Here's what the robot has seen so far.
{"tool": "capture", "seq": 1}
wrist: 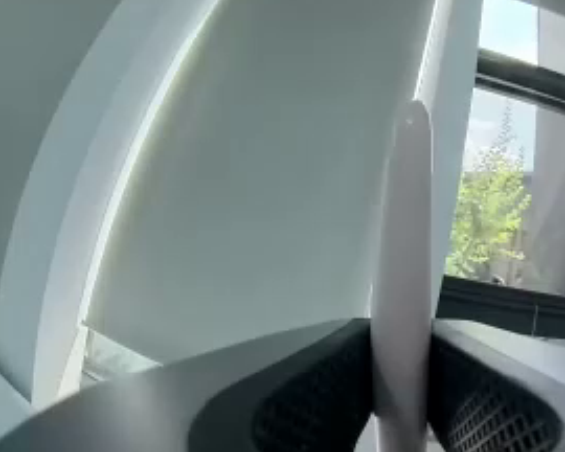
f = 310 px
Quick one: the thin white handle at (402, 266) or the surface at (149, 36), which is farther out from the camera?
Comparing the surface at (149, 36) with the thin white handle at (402, 266), the object at greater depth is the surface at (149, 36).
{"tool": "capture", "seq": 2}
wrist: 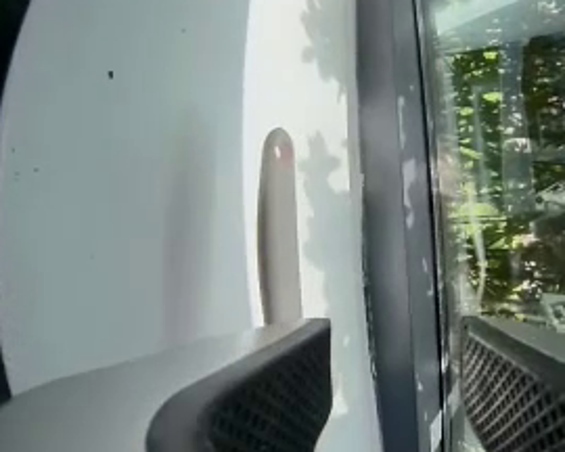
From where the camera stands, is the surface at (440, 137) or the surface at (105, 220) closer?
The nearer to the camera, of the surface at (440, 137) and the surface at (105, 220), is the surface at (105, 220).
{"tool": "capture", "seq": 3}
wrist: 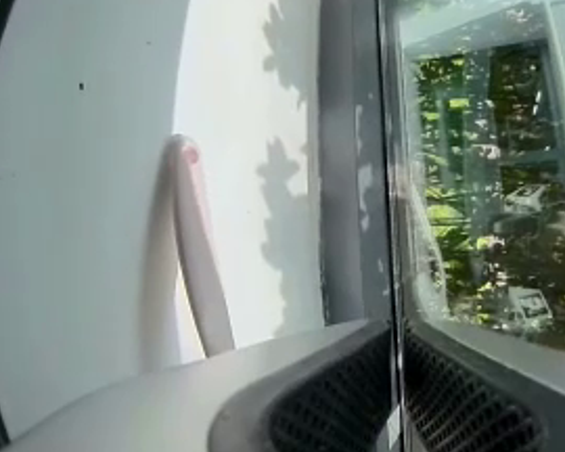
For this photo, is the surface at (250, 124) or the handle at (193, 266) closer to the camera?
For the surface at (250, 124) versus the handle at (193, 266), closer to the camera is the handle at (193, 266).
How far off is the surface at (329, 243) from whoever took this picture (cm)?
Seen from the camera, the surface at (329, 243) lies at a depth of 33.6 centimeters.
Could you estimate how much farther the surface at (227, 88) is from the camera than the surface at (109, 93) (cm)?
Subtracting the depth of the surface at (109, 93) from that of the surface at (227, 88) gives 6.8 centimeters.
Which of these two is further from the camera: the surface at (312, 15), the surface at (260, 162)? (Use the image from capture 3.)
Measured from the camera, the farther of the surface at (312, 15) and the surface at (260, 162) is the surface at (312, 15).
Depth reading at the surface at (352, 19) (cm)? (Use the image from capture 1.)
From the lens, the surface at (352, 19) is about 89.3 centimeters away.
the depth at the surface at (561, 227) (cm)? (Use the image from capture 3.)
From the lens, the surface at (561, 227) is about 28.2 centimeters away.
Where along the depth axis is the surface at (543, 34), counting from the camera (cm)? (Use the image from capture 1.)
Measured from the camera, the surface at (543, 34) is 84.2 centimeters away.
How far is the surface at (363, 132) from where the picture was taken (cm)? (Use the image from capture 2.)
The surface at (363, 132) appears at a camera distance of 30.9 centimeters.
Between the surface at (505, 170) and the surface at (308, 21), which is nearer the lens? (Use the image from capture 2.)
Between the surface at (308, 21) and the surface at (505, 170), the one that comes first in depth is the surface at (308, 21).
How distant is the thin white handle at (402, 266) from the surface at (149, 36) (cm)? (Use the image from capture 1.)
Between the surface at (149, 36) and the thin white handle at (402, 266), the distance is 107.6 centimeters.
